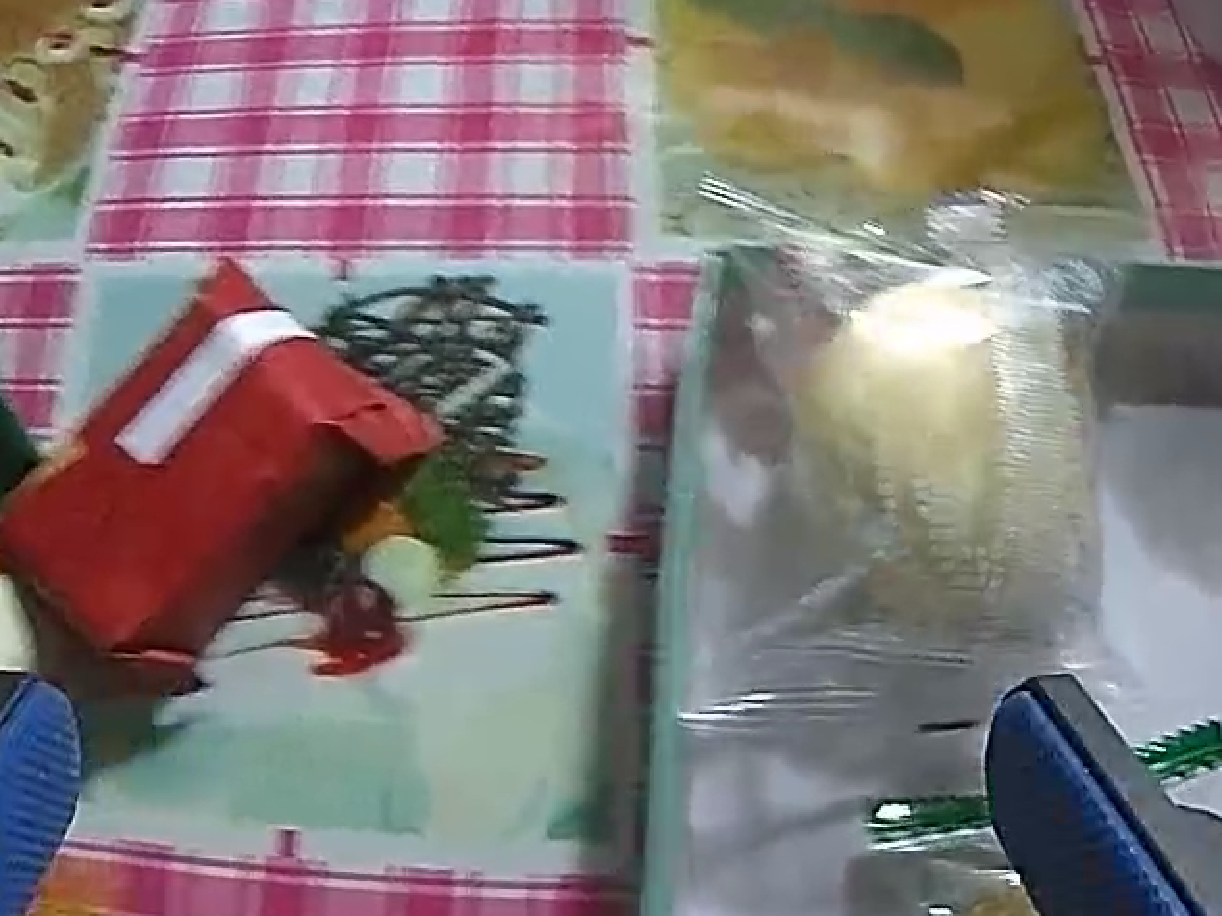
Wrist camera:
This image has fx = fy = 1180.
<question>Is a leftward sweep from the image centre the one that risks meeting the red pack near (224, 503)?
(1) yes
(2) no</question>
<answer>1</answer>
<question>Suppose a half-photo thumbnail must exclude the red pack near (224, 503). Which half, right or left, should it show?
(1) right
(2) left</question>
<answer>1</answer>
